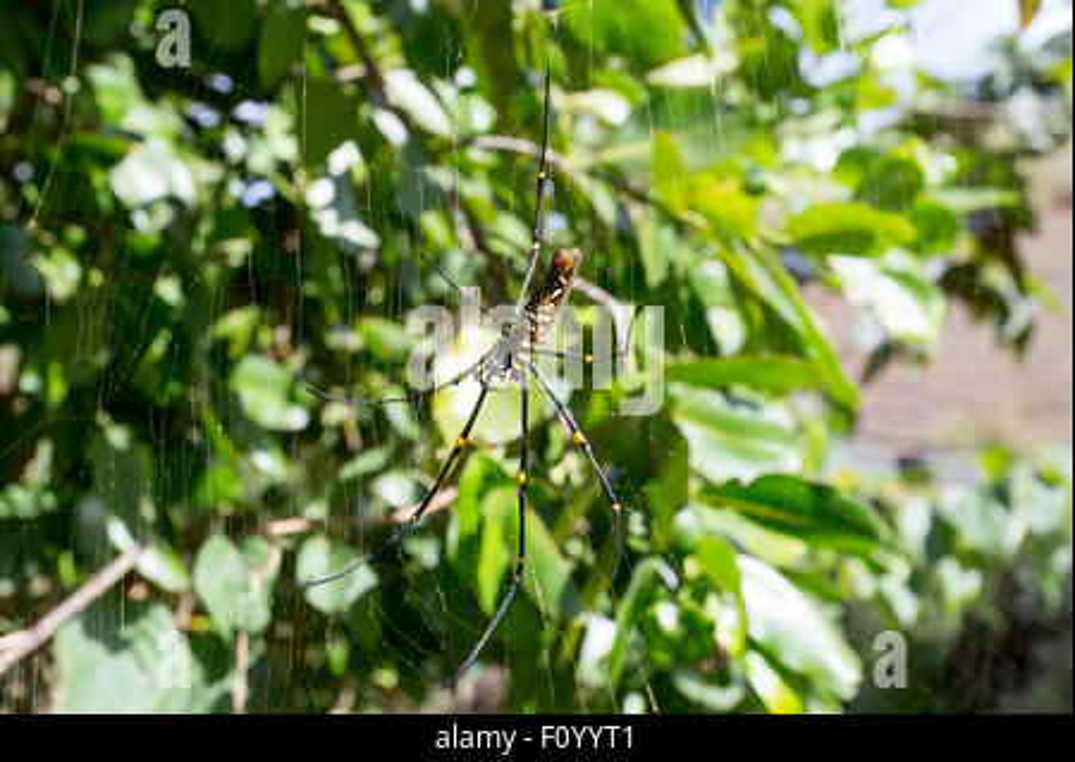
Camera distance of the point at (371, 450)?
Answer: The camera is 51.9 centimeters from the point at (371, 450).
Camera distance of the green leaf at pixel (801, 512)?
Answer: The camera is 49.3 centimeters from the green leaf at pixel (801, 512).
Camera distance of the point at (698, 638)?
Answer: The camera is 48.9 centimeters from the point at (698, 638).
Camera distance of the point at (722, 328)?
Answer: The camera is 56.3 centimeters from the point at (722, 328).
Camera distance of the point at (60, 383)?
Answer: The camera is 54.6 centimeters from the point at (60, 383).
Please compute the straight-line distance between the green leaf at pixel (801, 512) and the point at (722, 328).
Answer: I get 10.4 centimeters.
